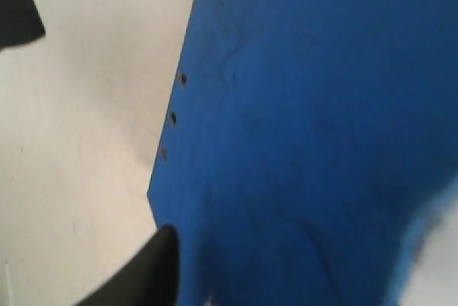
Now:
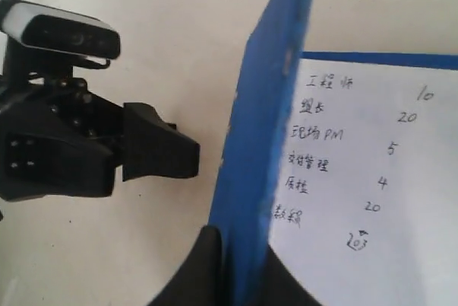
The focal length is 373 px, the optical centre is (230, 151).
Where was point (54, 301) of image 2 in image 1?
[26, 232]
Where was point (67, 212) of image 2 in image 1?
[17, 142]
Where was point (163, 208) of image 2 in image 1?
[103, 115]
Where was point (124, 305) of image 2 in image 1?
[86, 223]
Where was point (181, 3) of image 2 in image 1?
out of view
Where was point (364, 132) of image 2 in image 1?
out of view
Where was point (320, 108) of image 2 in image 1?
out of view
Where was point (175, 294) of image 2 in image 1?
on the gripper
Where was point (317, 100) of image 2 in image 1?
out of view
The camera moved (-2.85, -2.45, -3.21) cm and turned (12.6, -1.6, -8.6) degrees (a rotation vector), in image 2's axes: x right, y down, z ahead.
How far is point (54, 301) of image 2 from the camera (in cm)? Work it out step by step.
Match in image 1: (26, 232)
Lens distortion: small
Corrected for the turn = (26, 232) rotated by (-12.6, 1.6, 8.6) degrees = (10, 288)
Parallax in x = 10 - 54 = -44 px
Pixels from centre = 10 - 230 = -220 px
Depth = (focal length * move right - pixels from centre * move ahead) / parallax = (373 * (-2.85) - (-220) * (-3.21)) / (-44) = (-1063.05 - 706.2) / (-44) = -1769.25 / (-44) = 40.2 cm
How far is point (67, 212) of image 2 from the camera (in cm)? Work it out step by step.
Match in image 1: (17, 142)
Lens distortion: small
Corrected for the turn = (17, 142) rotated by (-12.6, 1.6, 8.6) degrees = (26, 193)
Parallax in x = 26 - 67 = -41 px
Pixels from centre = 26 - 230 = -204 px
Depth = (focal length * move right - pixels from centre * move ahead) / parallax = (373 * (-2.85) - (-204) * (-3.21)) / (-41) = (-1063.05 - 654.84) / (-41) = -1717.89 / (-41) = 41.9 cm
